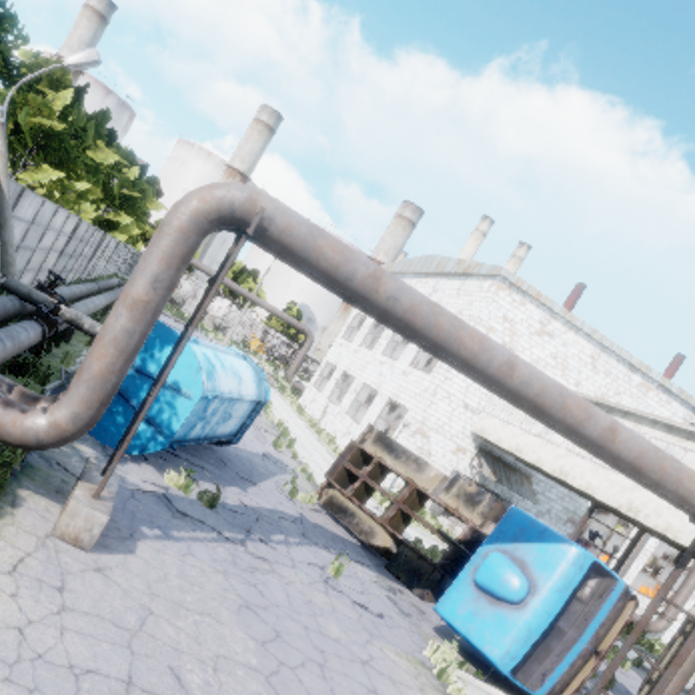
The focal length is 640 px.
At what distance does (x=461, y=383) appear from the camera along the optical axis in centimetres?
2982

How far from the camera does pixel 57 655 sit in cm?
585

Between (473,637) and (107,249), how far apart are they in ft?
138

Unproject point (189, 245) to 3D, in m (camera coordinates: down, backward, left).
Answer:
(-1.29, -8.24, 2.08)

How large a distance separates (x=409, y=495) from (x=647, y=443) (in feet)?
25.4

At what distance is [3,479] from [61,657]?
10.4ft

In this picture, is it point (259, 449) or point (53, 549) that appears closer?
point (53, 549)

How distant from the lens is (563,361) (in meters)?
31.0

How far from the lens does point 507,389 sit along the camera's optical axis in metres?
9.77

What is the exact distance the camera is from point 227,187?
832cm

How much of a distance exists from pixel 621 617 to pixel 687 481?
15.1ft

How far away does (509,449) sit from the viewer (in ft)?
88.0

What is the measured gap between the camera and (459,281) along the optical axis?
3352 centimetres

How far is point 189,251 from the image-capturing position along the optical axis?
828cm

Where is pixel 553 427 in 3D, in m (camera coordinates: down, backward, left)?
(1.39, -11.09, -3.38)

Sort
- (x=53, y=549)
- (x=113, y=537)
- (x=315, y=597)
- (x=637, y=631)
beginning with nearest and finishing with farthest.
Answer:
(x=53, y=549), (x=113, y=537), (x=315, y=597), (x=637, y=631)

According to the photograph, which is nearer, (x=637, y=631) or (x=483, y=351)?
(x=483, y=351)

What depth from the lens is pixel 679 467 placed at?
420 inches

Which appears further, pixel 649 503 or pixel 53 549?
pixel 649 503

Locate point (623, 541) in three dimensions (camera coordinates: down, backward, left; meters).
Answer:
(9.95, -33.38, -13.73)

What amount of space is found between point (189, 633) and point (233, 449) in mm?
12017

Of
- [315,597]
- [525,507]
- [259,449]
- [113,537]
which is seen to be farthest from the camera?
[525,507]

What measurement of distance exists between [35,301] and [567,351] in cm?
2377
